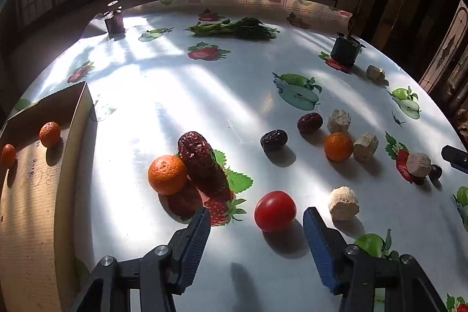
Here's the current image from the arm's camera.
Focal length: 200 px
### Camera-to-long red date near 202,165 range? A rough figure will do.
153 millimetres

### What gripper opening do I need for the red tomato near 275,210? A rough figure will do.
32 millimetres

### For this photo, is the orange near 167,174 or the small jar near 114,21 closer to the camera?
The orange

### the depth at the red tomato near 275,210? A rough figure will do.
134 millimetres

